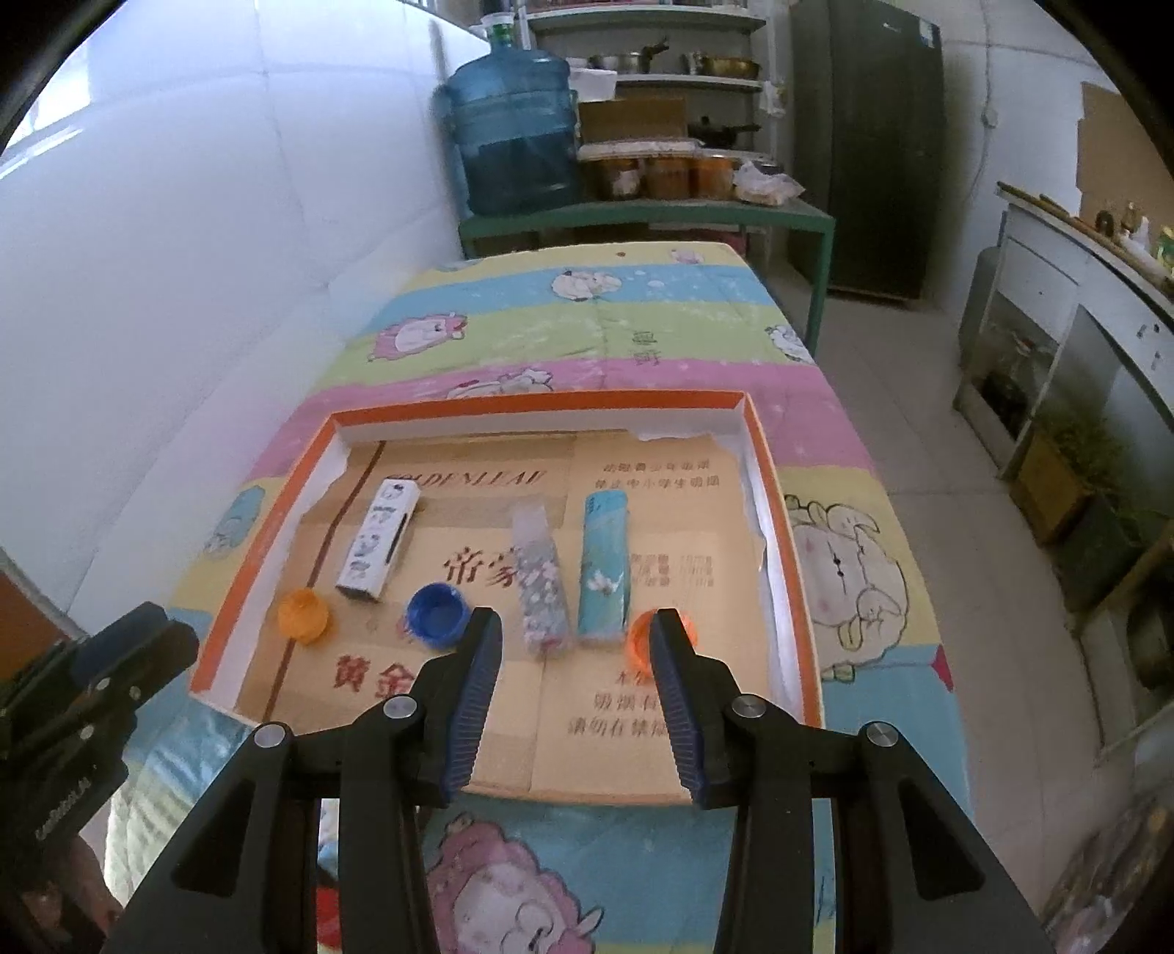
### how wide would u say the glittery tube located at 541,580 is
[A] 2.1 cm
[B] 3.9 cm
A

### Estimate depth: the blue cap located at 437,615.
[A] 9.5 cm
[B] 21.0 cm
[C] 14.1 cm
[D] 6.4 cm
B

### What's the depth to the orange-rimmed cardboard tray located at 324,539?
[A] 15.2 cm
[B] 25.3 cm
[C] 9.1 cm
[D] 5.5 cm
B

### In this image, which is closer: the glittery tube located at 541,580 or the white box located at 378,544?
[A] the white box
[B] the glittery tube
B

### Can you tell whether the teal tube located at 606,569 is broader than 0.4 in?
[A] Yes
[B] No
A

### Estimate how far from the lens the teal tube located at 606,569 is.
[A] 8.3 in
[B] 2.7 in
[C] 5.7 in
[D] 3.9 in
A

